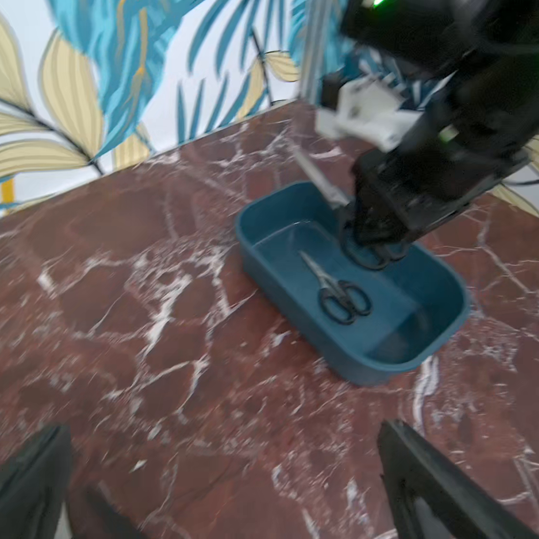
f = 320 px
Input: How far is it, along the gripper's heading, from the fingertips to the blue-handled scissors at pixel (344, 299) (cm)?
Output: Roughly 26.6 centimeters
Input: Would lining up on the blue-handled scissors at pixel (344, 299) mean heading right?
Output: Yes
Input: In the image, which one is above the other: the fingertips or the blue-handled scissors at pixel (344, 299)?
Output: The blue-handled scissors at pixel (344, 299)
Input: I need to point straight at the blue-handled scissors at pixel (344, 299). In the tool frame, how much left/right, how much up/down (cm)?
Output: 14.9 centimeters to the right, then 14.1 centimeters down
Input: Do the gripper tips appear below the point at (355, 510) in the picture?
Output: No
